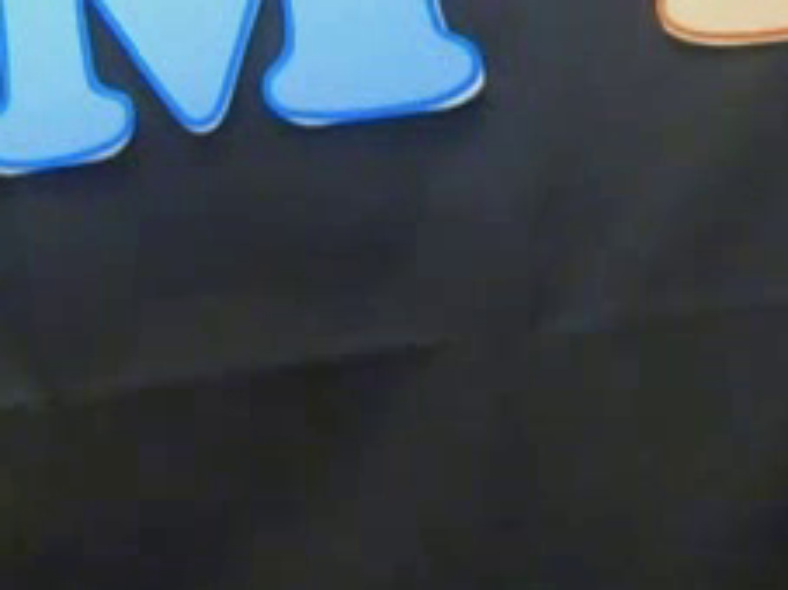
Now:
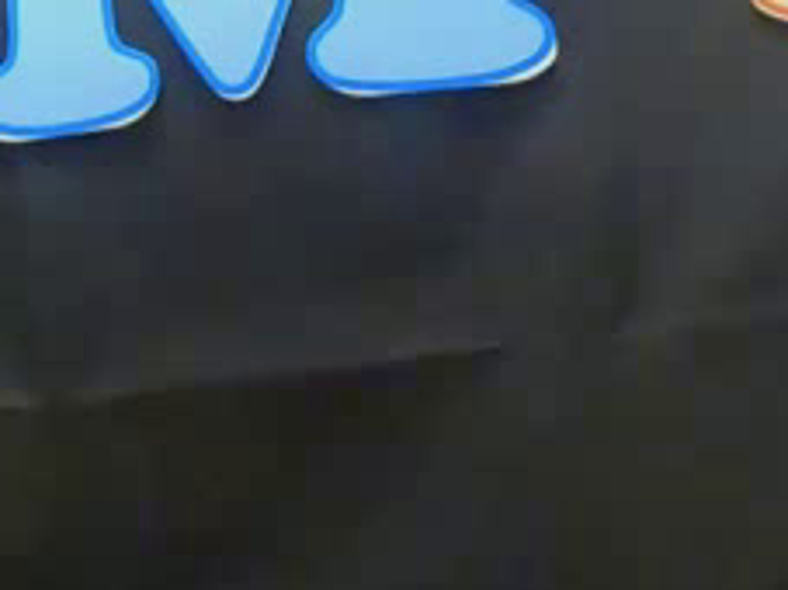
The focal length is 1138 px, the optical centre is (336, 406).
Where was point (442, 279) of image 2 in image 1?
[385, 286]
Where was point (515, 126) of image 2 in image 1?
[450, 145]
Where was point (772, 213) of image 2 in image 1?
[680, 220]
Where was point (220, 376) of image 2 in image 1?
[197, 374]
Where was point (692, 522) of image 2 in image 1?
[613, 493]
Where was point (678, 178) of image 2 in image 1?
[593, 191]
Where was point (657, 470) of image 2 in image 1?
[581, 448]
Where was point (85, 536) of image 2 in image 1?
[86, 513]
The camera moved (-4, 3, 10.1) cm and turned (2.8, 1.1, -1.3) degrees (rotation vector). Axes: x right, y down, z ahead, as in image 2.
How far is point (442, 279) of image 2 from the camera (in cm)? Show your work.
In image 1: (385, 286)
Lens distortion: too large to triangulate
Estimated depth ≈ 64.6 cm
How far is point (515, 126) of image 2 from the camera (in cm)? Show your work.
In image 1: (450, 145)
Lens distortion: too large to triangulate
Estimated depth ≈ 63.1 cm
